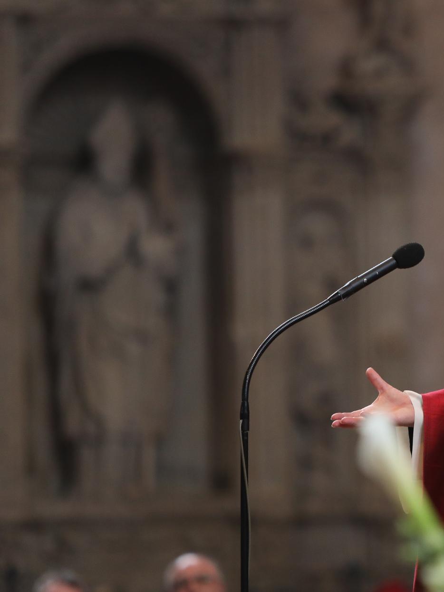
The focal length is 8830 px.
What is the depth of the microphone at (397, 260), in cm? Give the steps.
Opposite edges: (327, 299), (424, 252)
True size across the line of sight ≈ 21.3 cm
Size in pixels = √((424 - 327)² + (299 - 252)²) = 108 px
Depth = focal length × true size / size in pixels = 8830 × 21.3 / 108 = 1741.5 cm
